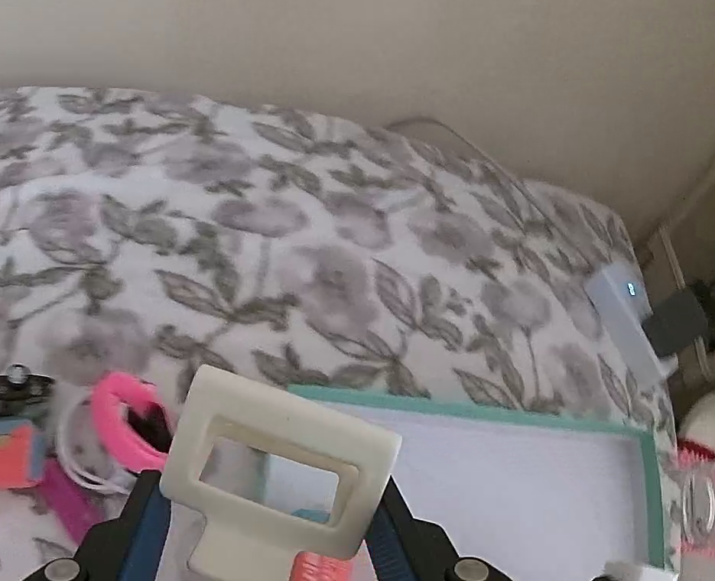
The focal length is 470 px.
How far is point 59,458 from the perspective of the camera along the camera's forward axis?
21.7 centimetres

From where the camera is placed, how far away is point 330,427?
0.106m

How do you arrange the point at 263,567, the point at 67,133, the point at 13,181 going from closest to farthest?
1. the point at 263,567
2. the point at 13,181
3. the point at 67,133

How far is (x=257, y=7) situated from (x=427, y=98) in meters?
0.194

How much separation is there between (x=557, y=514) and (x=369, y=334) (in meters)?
0.184

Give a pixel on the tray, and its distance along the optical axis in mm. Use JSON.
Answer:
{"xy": [654, 487], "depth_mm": 289}

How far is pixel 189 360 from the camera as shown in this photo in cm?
27.4

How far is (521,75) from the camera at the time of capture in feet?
1.445

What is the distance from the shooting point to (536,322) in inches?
14.65

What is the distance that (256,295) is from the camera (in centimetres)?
31.4

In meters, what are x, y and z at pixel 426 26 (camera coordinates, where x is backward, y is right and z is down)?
(-0.410, 0.079, -0.261)

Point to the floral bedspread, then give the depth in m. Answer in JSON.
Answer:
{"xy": [187, 219], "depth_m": 0.330}

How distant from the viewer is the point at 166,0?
37.8 cm

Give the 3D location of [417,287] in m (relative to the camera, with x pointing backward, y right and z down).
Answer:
(-0.351, 0.045, -0.003)

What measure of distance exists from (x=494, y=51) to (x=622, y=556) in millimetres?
459

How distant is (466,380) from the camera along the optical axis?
1.058 feet

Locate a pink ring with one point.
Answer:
(126,422)

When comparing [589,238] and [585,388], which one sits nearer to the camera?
[585,388]

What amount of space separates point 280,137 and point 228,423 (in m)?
0.359

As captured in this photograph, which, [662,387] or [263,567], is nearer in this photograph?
[263,567]
